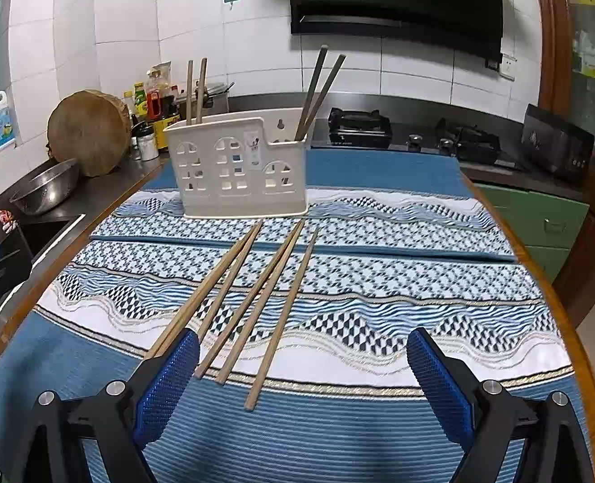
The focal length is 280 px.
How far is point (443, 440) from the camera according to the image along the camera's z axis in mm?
144

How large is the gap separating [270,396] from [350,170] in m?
0.427

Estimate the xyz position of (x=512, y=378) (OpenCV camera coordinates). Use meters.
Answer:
(0.194, 0.120, 0.170)

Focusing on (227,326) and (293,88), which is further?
(293,88)

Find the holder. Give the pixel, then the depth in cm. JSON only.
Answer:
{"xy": [238, 174], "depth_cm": 35.9}

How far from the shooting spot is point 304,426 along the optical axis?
0.169 meters

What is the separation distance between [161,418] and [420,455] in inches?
6.97

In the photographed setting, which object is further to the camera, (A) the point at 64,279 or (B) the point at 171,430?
(A) the point at 64,279

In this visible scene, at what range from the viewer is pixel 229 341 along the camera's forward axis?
0.762 feet

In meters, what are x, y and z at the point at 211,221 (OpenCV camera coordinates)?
(-0.126, -0.030, 0.395)

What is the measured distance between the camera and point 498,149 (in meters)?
0.779

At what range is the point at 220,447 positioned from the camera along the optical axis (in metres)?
0.154

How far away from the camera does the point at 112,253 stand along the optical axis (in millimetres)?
348

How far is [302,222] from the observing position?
0.377 m

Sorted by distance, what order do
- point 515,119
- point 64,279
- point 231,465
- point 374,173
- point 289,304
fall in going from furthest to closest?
point 515,119, point 374,173, point 64,279, point 289,304, point 231,465

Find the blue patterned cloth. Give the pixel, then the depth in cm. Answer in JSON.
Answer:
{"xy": [391, 291], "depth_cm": 26.8}

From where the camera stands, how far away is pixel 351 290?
270 millimetres

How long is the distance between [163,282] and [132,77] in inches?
40.34

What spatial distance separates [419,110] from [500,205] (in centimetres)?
56.5
